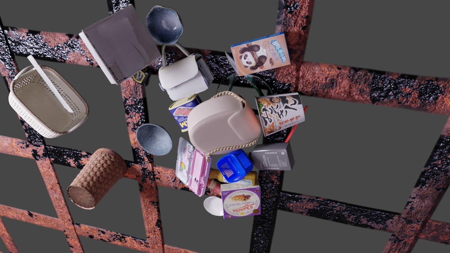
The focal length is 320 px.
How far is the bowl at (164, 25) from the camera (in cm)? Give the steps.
Endpoints: (164, 6), (164, 44)
Physical span ≈ 10.6 cm
Apparent span = 44 - 6 = 38 px
Depth = focal length · physical span / apparent span = 320 · 10.6 / 38 = 89.3 cm
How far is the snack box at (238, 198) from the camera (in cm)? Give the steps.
Endpoints: (221, 199), (261, 199)
Physical span ≈ 14.7 cm
Apparent span = 261 - 221 = 40 px
Depth = focal length · physical span / apparent span = 320 · 14.7 / 40 = 117.6 cm
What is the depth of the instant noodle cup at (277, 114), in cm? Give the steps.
Endpoints: (259, 117), (303, 107)
Physical span ≈ 13.1 cm
Apparent span = √((303 - 259)² + (117 - 107)²) = 45 px
Depth = focal length · physical span / apparent span = 320 · 13.1 / 45 = 93.2 cm
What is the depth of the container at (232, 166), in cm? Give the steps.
Endpoints: (221, 173), (249, 158)
Physical span ≈ 10.7 cm
Apparent span = √((249 - 221)² + (173 - 158)²) = 32 px
Depth = focal length · physical span / apparent span = 320 · 10.7 / 32 = 107.0 cm
